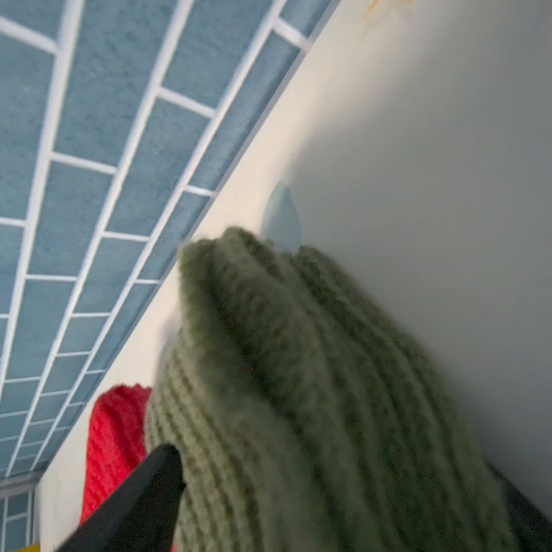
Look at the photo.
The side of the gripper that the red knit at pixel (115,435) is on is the left.
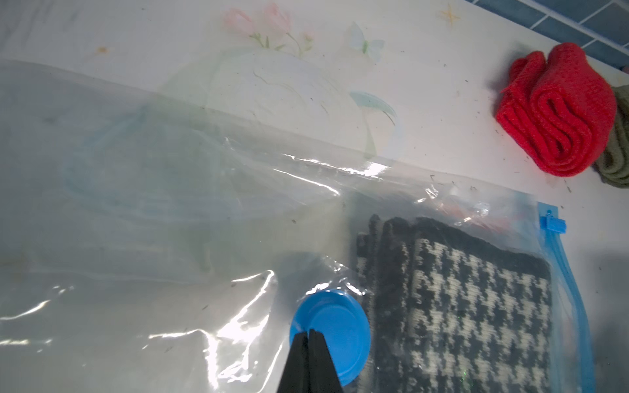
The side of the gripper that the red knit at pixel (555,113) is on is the right.
